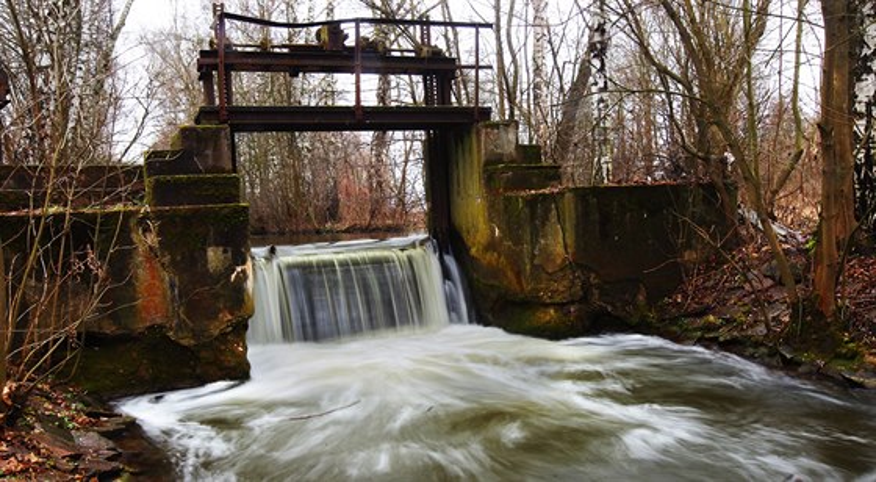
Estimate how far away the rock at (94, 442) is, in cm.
510.2
